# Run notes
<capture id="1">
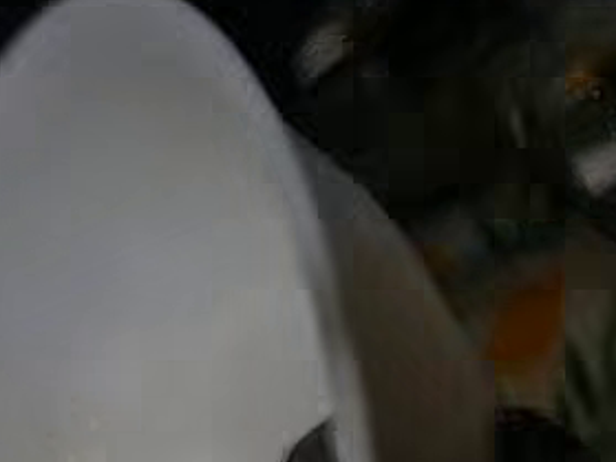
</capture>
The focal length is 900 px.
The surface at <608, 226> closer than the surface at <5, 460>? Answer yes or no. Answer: Yes
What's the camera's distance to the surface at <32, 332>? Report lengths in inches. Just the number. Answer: 7.0
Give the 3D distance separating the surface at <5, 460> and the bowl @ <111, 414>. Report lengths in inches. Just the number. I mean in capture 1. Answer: 0.9
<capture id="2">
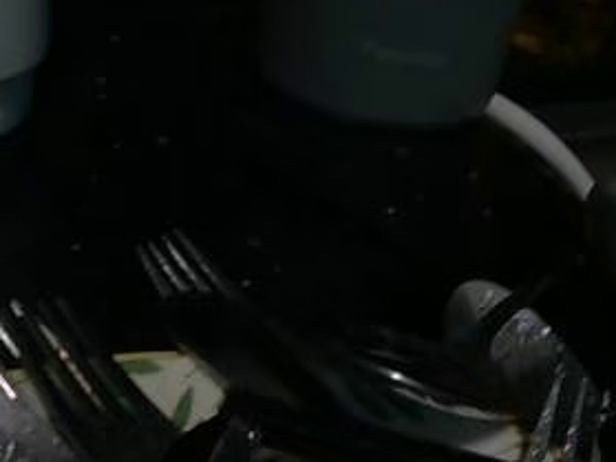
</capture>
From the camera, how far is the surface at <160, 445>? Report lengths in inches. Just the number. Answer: 6.8
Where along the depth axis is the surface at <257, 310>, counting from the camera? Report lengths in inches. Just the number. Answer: 8.7
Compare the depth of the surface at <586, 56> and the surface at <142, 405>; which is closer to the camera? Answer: surface at <142, 405>
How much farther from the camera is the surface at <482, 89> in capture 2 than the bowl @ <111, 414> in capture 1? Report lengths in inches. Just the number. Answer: 7.5
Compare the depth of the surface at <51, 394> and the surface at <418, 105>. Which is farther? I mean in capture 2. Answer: surface at <418, 105>
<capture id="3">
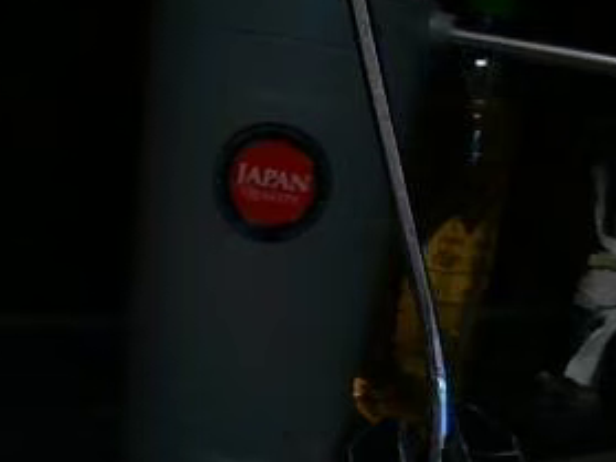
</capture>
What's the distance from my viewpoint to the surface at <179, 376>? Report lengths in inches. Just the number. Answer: 15.2
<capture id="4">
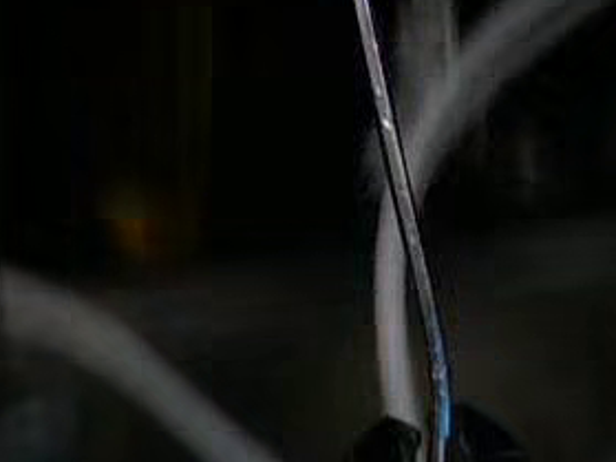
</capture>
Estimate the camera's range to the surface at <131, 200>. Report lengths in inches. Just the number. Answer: 17.6
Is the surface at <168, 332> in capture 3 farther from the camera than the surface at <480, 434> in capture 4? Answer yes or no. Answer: Yes
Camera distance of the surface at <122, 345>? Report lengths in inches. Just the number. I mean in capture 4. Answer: 15.4
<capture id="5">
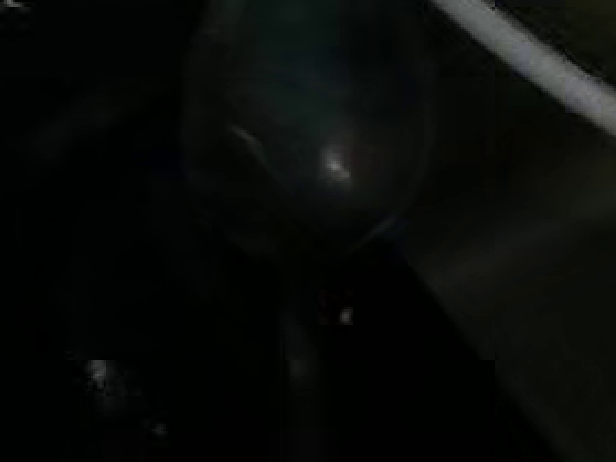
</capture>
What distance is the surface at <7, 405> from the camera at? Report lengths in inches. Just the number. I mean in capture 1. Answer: 7.1
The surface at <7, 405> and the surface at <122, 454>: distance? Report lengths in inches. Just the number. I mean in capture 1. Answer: 1.0
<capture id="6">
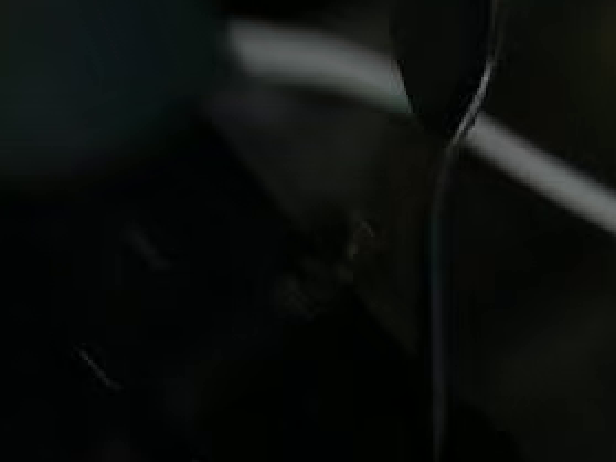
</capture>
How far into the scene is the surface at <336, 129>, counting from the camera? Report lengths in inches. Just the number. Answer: 11.1
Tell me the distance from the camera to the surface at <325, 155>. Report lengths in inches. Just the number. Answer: 10.9
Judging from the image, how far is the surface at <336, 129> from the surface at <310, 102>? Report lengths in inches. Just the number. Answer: 0.5
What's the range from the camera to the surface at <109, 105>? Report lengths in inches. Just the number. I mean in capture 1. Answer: 5.6
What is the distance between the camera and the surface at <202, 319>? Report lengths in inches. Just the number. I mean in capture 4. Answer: 16.4
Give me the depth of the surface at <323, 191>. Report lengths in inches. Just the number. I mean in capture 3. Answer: 14.3
